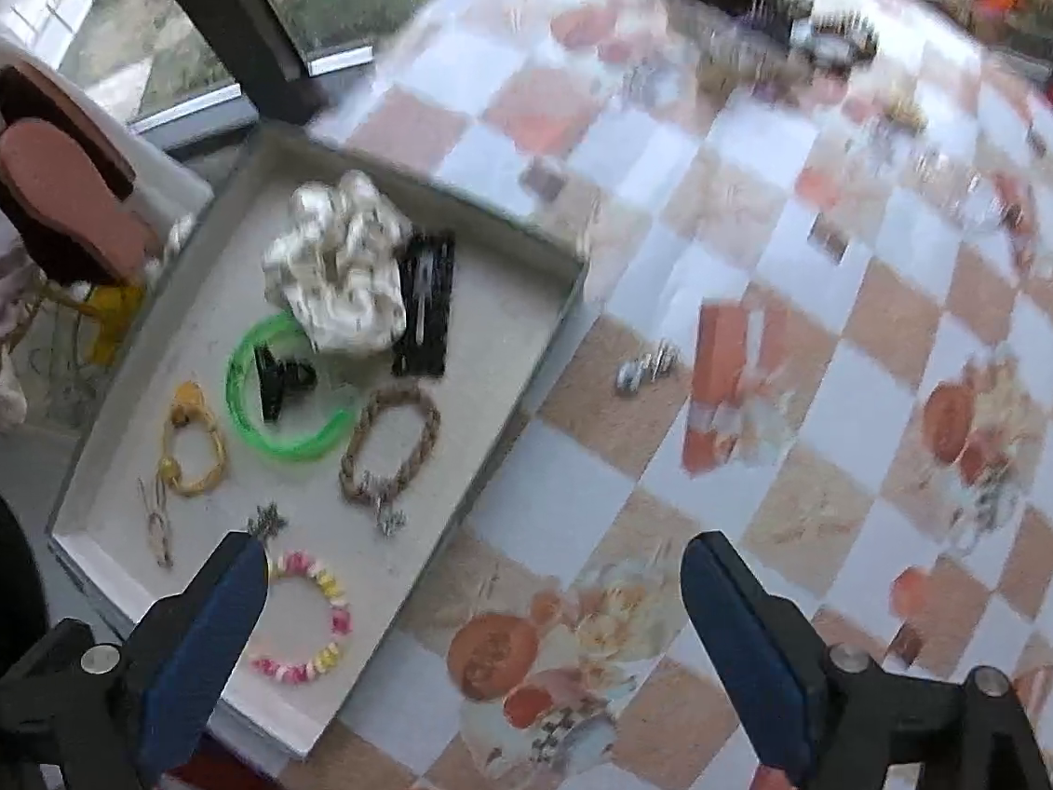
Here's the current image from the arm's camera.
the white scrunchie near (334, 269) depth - 0.284 m.
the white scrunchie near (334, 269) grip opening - 0.068 m.
